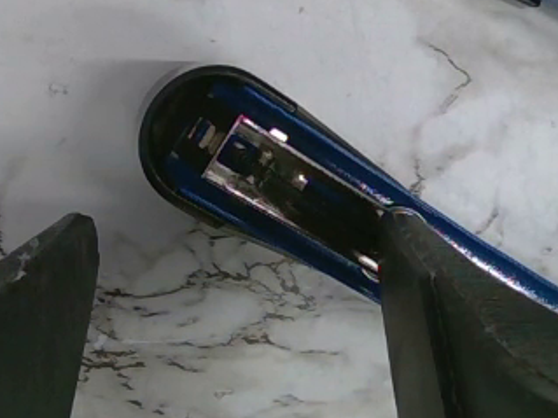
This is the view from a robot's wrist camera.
sensor-to-point (383, 165) distance (meters) = 0.176
sensor-to-point (494, 282) distance (meters) = 0.107
sensor-to-point (460, 266) distance (meters) = 0.113
sensor-to-point (504, 69) distance (meters) = 0.180
sensor-to-point (249, 16) distance (meters) = 0.156
sensor-to-point (56, 324) distance (meters) = 0.119
point (530, 188) observed depth (meters) = 0.192
